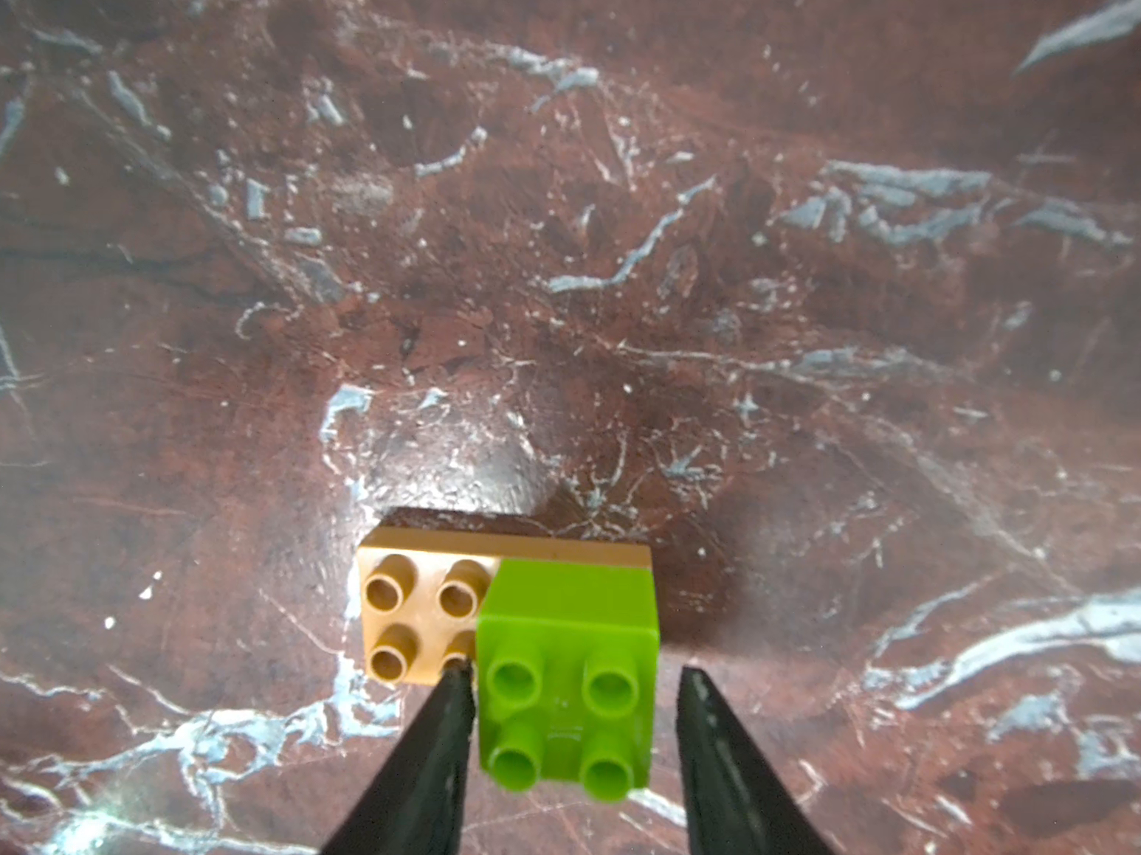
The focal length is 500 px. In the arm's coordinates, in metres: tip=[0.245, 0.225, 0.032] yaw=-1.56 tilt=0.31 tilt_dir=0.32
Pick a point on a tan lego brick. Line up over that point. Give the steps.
Tan lego brick: at (410, 611)
Going straight down, the gripper lands at: (575, 693)
Gap right in the picture ≈ -0.038 m
Gap up in the picture ≈ 0.006 m
Picture right, in the arm's axes = (cos(yaw), sin(yaw)) = (cos(-1.56), sin(-1.56)) = (0.011, -1.000)
Picture up, in the arm's axes = (-sin(yaw), cos(yaw)) = (1.000, 0.011)
Move = gap right × picture right + gap up × picture up = -0.038 × (0.011, -1.000) + 0.006 × (1.000, 0.011) = (0.006, 0.038) m
Target = tip + move = (0.245, 0.225) + (0.006, 0.038) = (0.251, 0.263) m
Distance to move = √(0.006² + 0.038²) = 0.038 m
Lined up already (within 0.02 m)? 0.038 ≥ 0.02, so no
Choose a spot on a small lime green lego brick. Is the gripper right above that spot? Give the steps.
Small lime green lego brick: at (569, 664)
Going straight down, the gripper lands at: (575, 693)
Gap right in the picture ≈ -0.001 m
Gap up in the picture ≈ 0.010 m
Picture right, in the arm's axes = (cos(yaw), sin(yaw)) = (cos(-1.56), sin(-1.56)) = (0.011, -1.000)
Picture up, in the arm's axes = (-sin(yaw), cos(yaw)) = (1.000, 0.011)
Move = gap right × picture right + gap up × picture up = -0.001 × (0.011, -1.000) + 0.010 × (1.000, 0.011) = (0.010, 0.001) m
Target = tip + move = (0.245, 0.225) + (0.010, 0.001) = (0.255, 0.226) m
Distance to move = √(0.010² + 0.001²) = 0.010 m
Lined up (within 0.02 m)? 0.010 < 0.02, so yes
